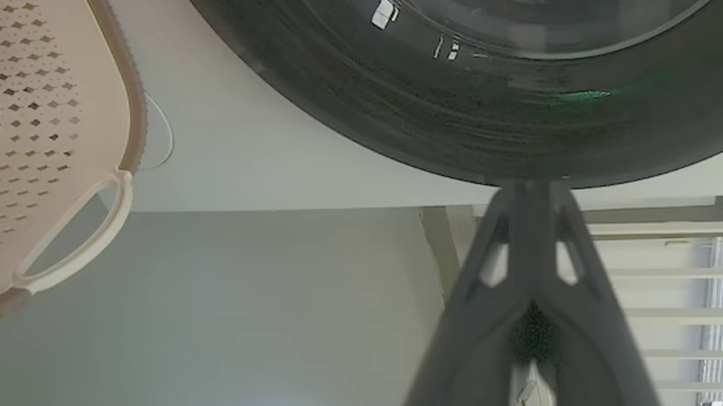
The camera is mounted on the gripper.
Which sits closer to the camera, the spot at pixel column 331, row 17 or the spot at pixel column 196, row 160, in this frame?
the spot at pixel column 331, row 17
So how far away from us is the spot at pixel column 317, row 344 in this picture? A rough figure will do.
around 113 centimeters
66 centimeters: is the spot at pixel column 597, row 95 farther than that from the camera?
no
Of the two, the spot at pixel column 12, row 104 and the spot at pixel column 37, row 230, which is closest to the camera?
the spot at pixel column 37, row 230
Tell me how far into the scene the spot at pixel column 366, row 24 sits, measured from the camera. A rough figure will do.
around 42 centimeters
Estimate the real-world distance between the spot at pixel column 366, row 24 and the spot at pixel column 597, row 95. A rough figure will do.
around 16 centimeters
